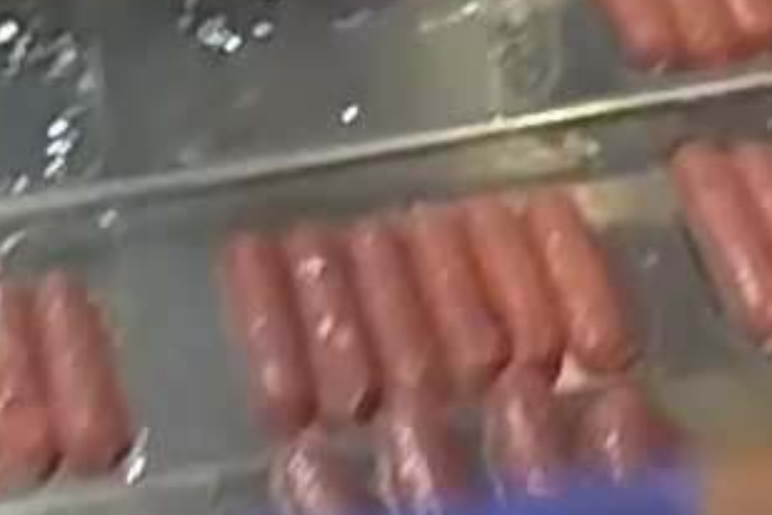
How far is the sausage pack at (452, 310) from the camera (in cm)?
56.5
